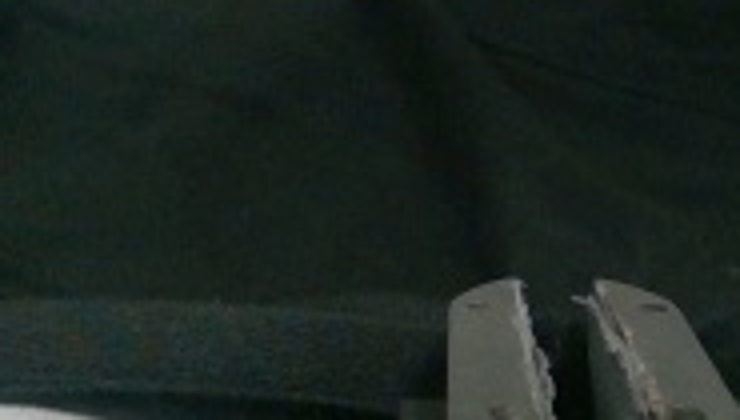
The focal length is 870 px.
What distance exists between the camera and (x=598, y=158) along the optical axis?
241 millimetres

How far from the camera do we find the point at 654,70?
0.258 meters

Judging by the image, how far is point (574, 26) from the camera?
0.916ft

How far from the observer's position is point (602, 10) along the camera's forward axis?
0.281 m

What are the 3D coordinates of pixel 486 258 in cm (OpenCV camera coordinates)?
(3.1, 1.3, 22.6)

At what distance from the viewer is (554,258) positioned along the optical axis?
220mm

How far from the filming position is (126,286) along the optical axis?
245mm

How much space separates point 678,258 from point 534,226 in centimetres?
3.8

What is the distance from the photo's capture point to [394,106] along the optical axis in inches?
10.69

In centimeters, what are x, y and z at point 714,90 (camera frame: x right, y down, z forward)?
(10.1, -3.5, 24.9)

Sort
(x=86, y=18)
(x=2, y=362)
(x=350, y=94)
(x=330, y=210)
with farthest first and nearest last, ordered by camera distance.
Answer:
(x=86, y=18) → (x=350, y=94) → (x=330, y=210) → (x=2, y=362)

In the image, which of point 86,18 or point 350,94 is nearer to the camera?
point 350,94

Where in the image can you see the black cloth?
[234,122]

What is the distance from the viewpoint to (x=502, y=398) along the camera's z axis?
0.087 metres

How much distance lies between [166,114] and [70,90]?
3.9cm

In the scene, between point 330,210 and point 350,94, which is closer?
point 330,210

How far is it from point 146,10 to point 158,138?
0.223 feet

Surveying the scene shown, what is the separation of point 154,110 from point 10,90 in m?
0.055
